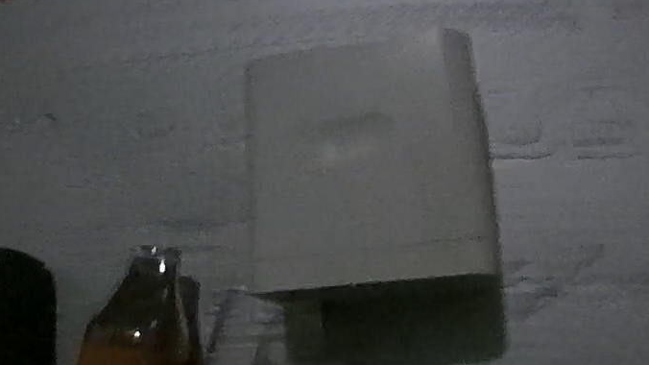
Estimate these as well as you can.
Q: Tell me the distance from the viewpoint to the white charger block.
A: 149 mm
Q: Not the length, the width: how wide is the white charger block?
A: 52 mm
